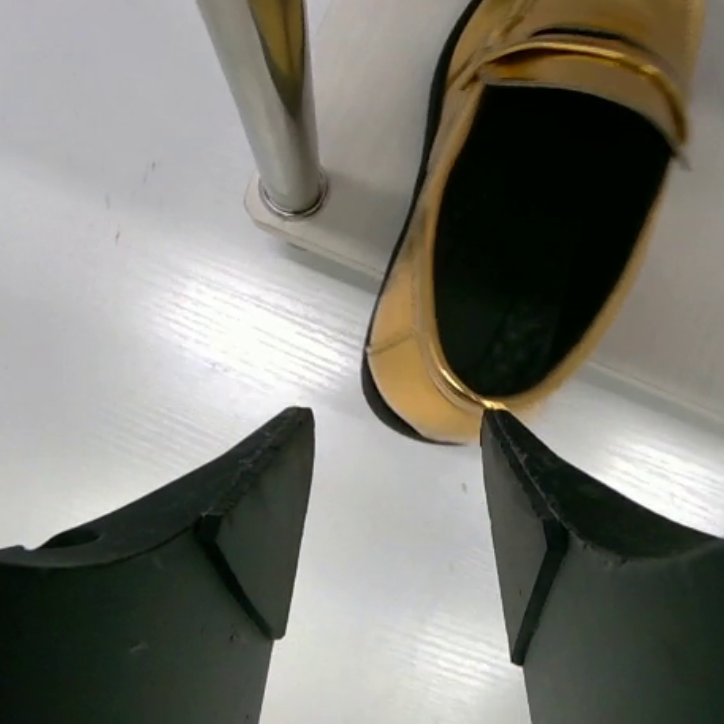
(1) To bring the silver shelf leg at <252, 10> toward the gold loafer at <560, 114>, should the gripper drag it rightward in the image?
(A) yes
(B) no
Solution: A
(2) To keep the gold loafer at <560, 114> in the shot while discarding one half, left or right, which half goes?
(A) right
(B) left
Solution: B
